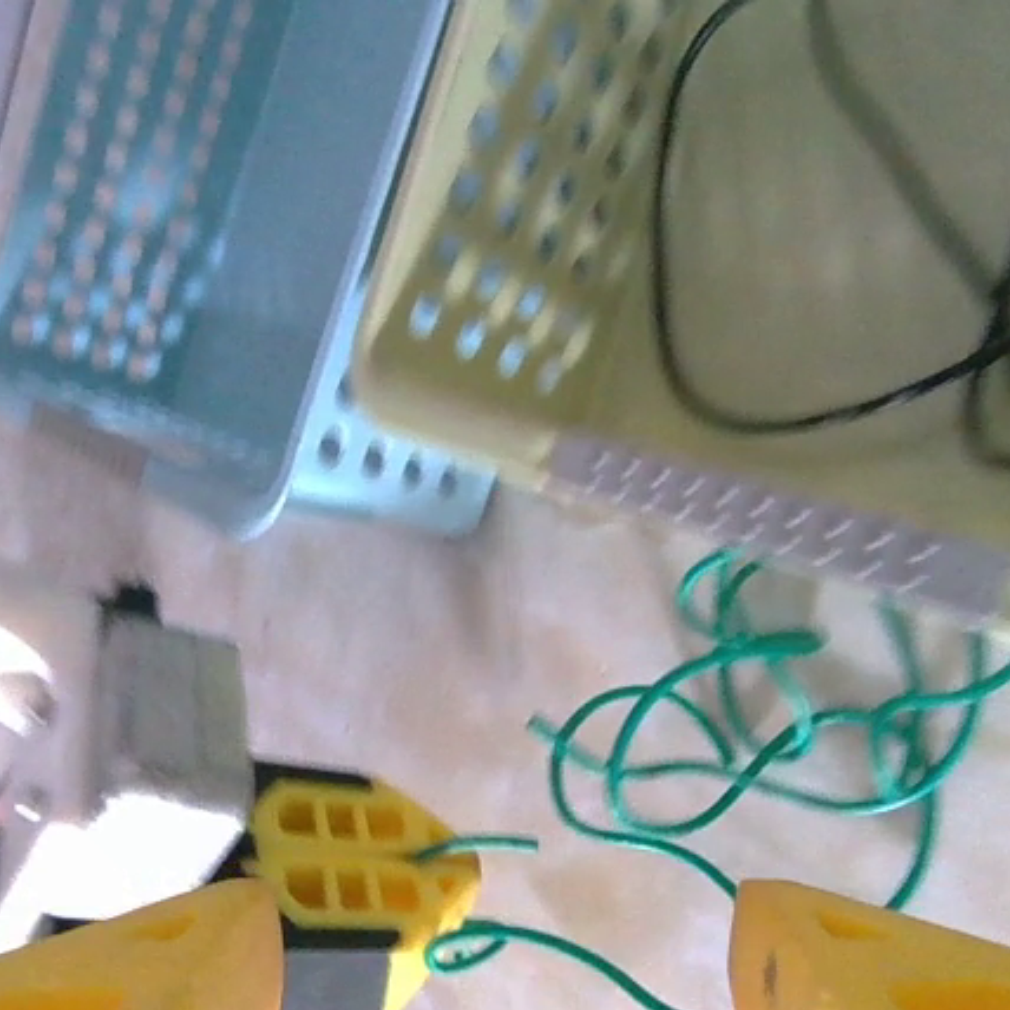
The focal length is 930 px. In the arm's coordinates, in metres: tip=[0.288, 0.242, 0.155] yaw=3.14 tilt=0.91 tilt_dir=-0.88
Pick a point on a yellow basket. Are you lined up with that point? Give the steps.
Yellow basket: pixel (508, 348)
Spot straight below the gripper: (914, 836)
Error right in the picture ≈ -0.078 m
Error up in the picture ≈ 0.121 m
Picture right, in the arm's axes = (cos(yaw), sin(yaw)) = (cos(3.14), sin(3.14)) = (-1.000, 0.002)
Picture up, in the arm's axes = (-sin(yaw), cos(yaw)) = (-0.002, -1.000)
Move = error right × picture right + error up × picture up = -0.078 × (-1.000, 0.002) + 0.121 × (-0.002, -1.000) = (0.078, -0.121) m
Target = tip + move = (0.288, 0.242) + (0.078, -0.121) = (0.366, 0.121) m
Length of the move = √(0.078² + (-0.121)²) = 0.144 m
Lined up (within 0.02 m)? 0.144 ≥ 0.02, so no
